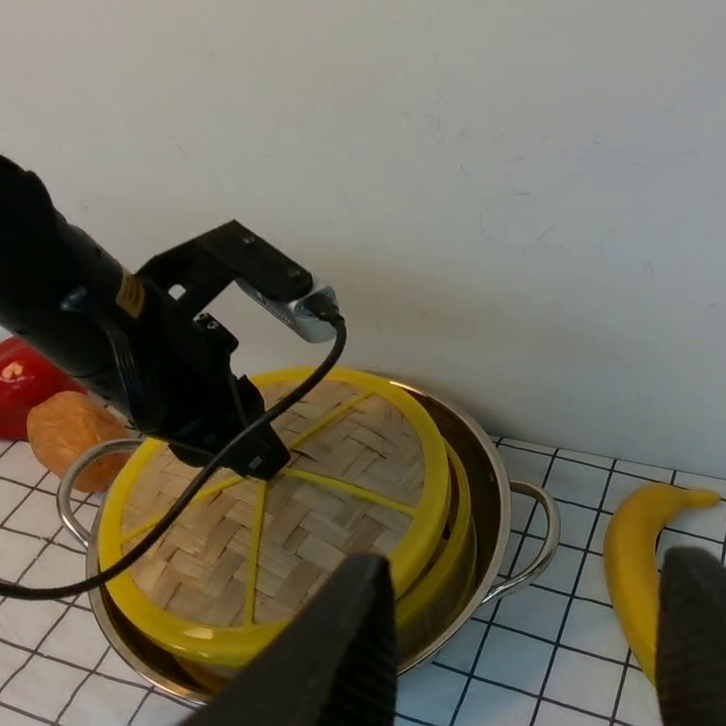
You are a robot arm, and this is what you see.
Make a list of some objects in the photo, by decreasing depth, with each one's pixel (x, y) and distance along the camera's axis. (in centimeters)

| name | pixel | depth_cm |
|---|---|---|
| brown potato | [65, 426] | 72.8 |
| yellow banana | [629, 551] | 63.8 |
| yellow round woven container | [368, 469] | 60.4 |
| yellow round woven container | [447, 582] | 57.2 |

